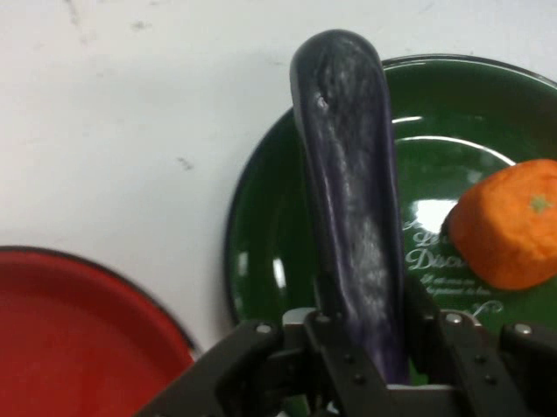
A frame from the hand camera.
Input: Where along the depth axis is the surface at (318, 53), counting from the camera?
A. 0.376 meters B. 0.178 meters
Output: B
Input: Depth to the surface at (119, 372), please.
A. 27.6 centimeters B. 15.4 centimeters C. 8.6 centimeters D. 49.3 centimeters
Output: A
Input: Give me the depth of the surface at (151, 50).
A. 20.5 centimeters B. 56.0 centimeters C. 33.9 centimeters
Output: C
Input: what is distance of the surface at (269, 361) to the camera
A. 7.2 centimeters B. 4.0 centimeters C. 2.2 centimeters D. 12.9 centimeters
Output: D
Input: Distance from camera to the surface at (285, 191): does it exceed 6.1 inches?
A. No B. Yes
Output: B
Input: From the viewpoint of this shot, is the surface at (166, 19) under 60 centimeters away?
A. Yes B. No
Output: A
